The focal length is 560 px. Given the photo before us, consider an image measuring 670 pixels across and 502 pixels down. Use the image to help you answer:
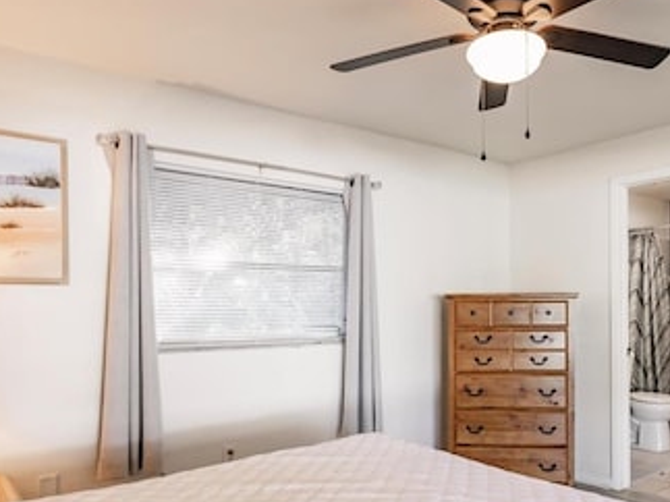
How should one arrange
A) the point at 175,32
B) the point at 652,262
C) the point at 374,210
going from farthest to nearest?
1. the point at 652,262
2. the point at 374,210
3. the point at 175,32

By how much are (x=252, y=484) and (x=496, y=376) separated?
1931mm

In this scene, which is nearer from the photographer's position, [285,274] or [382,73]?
[382,73]

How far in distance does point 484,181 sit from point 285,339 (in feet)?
6.56

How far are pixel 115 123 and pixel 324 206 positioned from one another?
114 cm

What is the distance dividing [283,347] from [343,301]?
1.53 feet

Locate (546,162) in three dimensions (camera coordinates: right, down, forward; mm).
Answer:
(1620, -673, 4127)

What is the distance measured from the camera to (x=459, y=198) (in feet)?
13.5

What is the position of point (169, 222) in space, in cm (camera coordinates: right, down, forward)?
(-80, -12, 314)

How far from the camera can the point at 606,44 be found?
1.80 m

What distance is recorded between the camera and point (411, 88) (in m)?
2.99

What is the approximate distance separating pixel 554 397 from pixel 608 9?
7.26 feet

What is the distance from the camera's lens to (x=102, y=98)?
3.06 meters

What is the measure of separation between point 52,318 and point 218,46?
4.67 ft

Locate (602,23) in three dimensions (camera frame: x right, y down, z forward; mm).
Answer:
(1082, -914, 2195)

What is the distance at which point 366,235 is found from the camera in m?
3.57

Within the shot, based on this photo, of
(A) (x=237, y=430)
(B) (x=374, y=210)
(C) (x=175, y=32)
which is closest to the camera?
(C) (x=175, y=32)

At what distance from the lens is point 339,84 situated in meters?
3.01

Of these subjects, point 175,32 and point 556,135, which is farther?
point 556,135

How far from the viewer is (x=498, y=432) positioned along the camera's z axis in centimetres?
333

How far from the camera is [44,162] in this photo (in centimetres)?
290

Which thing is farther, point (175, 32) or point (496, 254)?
point (496, 254)

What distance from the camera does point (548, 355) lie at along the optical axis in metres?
3.32
